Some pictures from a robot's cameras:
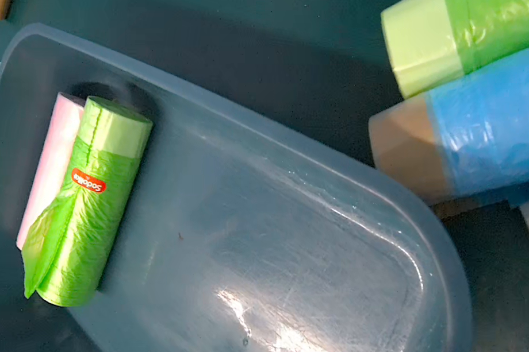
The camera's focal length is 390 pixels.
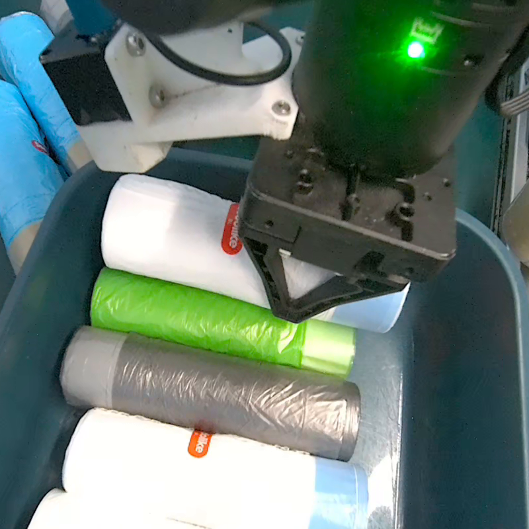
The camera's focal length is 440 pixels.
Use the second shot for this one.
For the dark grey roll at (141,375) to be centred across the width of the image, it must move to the right.
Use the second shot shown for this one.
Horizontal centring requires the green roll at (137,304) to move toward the right.
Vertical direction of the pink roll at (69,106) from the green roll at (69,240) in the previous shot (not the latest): up
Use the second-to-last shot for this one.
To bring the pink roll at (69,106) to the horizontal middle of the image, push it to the right.
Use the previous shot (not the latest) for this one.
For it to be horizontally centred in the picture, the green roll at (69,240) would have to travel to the right.
